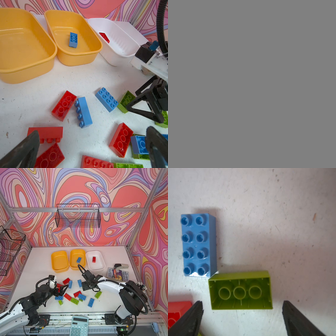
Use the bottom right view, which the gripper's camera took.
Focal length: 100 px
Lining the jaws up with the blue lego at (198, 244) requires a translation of 4.5 centimetres left and 4.3 centimetres up.
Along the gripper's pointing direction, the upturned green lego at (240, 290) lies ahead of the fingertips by 1.8 centimetres.
